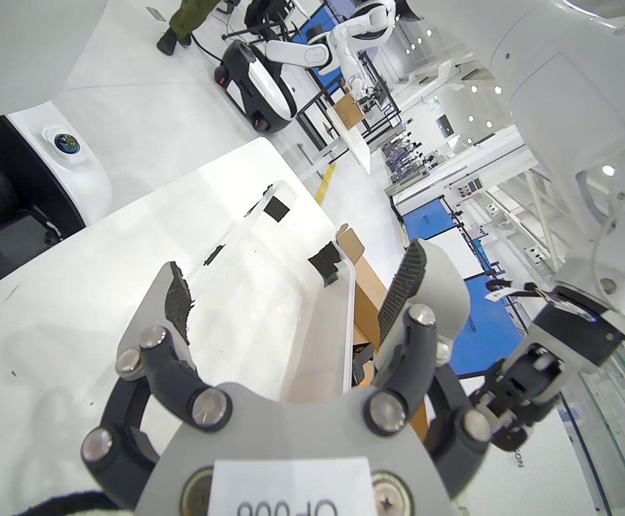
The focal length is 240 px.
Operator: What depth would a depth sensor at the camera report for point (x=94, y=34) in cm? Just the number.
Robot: 110.5
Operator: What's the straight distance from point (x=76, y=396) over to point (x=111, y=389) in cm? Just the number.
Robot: 2.2
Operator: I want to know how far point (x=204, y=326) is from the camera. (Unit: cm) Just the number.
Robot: 25.6
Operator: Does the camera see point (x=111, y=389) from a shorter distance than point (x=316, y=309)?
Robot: yes
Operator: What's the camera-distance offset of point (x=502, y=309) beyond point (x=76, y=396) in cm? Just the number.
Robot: 269.1
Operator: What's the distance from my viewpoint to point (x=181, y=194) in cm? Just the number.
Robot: 30.7
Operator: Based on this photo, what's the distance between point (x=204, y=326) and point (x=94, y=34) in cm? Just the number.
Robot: 176.2
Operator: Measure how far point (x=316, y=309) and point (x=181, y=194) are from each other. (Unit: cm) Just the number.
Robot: 27.4
